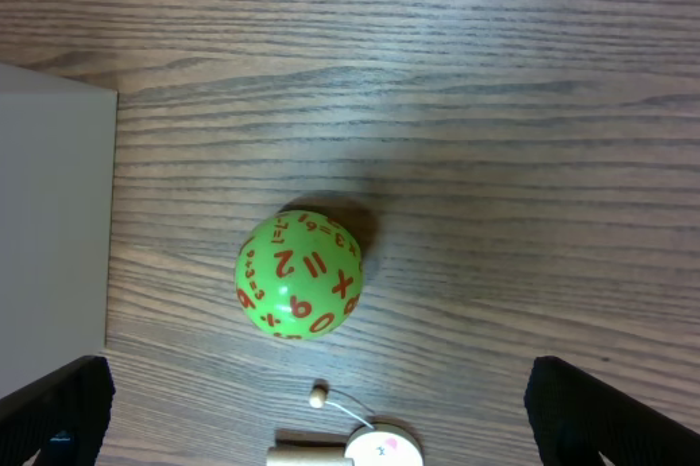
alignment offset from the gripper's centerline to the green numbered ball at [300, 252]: Left 0.006 meters; down 0.024 meters.
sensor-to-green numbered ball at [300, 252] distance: 0.198 meters.
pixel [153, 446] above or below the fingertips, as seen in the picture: Below.
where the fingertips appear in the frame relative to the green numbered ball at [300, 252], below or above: Below.
